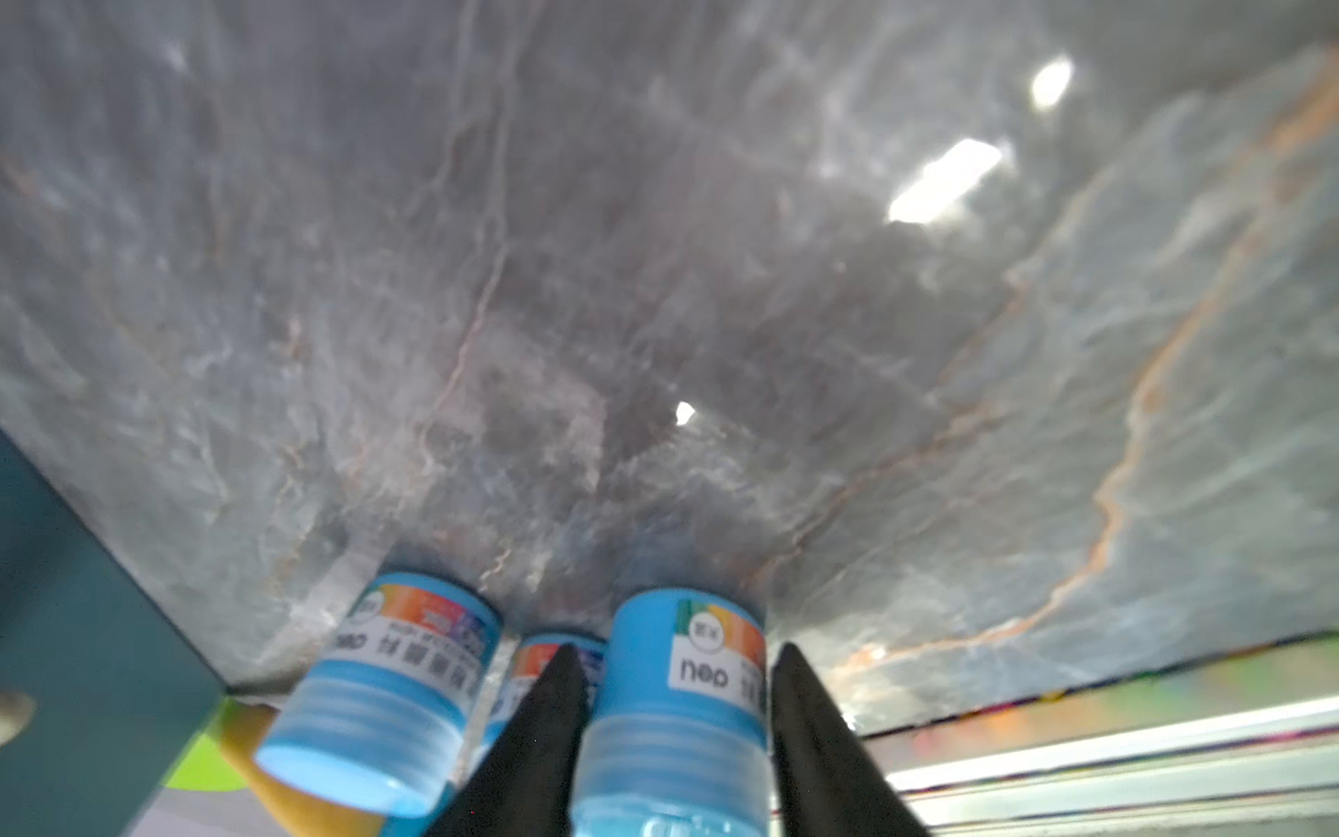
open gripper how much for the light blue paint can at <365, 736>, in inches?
roughly 1.2 inches
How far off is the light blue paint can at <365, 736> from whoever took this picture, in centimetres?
It's about 8.4 centimetres away.
